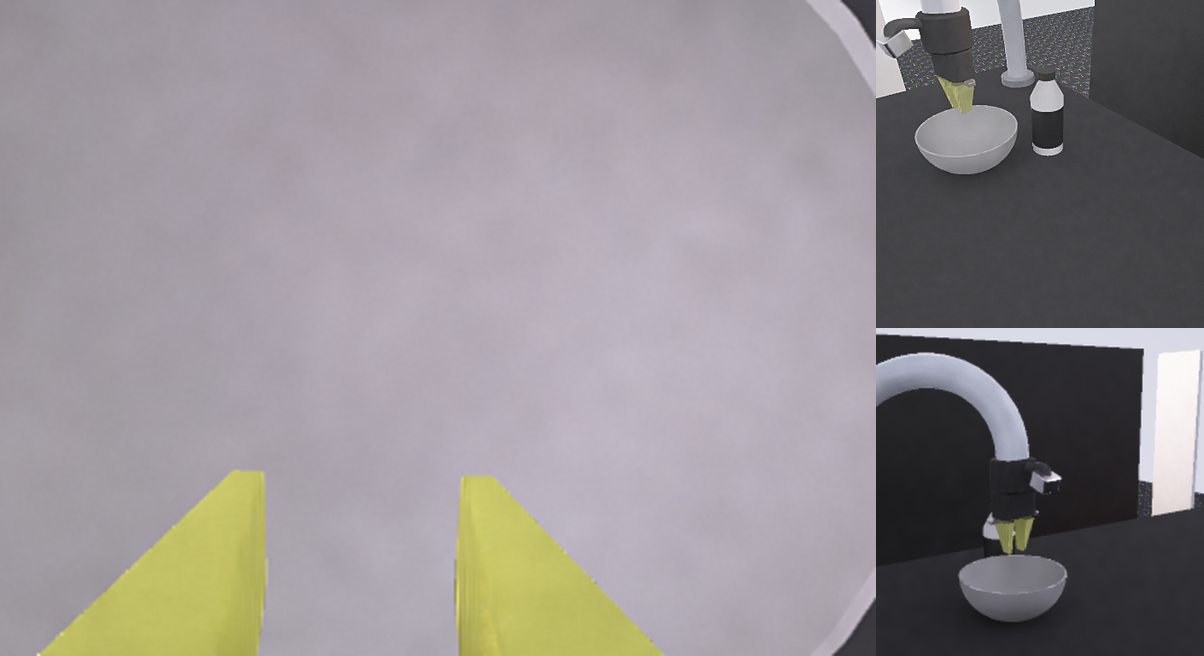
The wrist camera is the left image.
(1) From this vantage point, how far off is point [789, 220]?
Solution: roughly 0.188 m
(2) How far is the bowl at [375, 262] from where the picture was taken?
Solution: roughly 0.221 m
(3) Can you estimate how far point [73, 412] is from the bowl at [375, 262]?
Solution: roughly 0.068 m
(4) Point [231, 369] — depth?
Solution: roughly 0.228 m
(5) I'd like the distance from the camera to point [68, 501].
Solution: roughly 0.210 m
